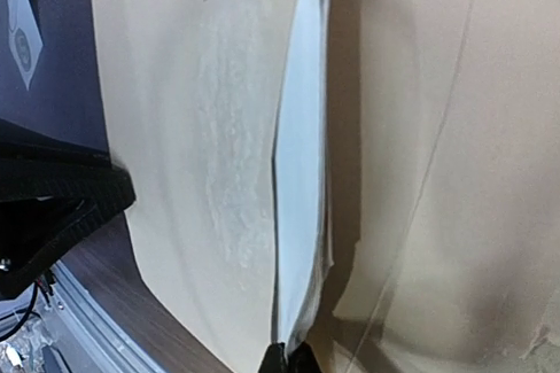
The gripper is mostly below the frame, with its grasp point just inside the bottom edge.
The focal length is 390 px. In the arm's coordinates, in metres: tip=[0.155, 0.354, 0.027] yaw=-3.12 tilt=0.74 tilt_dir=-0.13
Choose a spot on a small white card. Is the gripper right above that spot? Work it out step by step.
Small white card: at (25, 40)
Going straight down, the gripper lands at: (324, 331)
Gap right in the picture ≈ -0.243 m
Gap up in the picture ≈ 0.089 m
Picture right, in the arm's axes = (cos(yaw), sin(yaw)) = (cos(-3.12), sin(-3.12)) = (-1.000, -0.022)
Picture up, in the arm's axes = (-sin(yaw), cos(yaw)) = (0.022, -1.000)
Move = gap right × picture right + gap up × picture up = -0.243 × (-1.000, -0.022) + 0.089 × (0.022, -1.000) = (0.245, -0.084) m
New position = tip + move = (0.155, 0.354) + (0.245, -0.084) = (0.400, 0.270) m
Distance to move = √(0.245² + (-0.084)²) = 0.259 m
Lined up (within 0.02 m)? 0.259 ≥ 0.02, so no
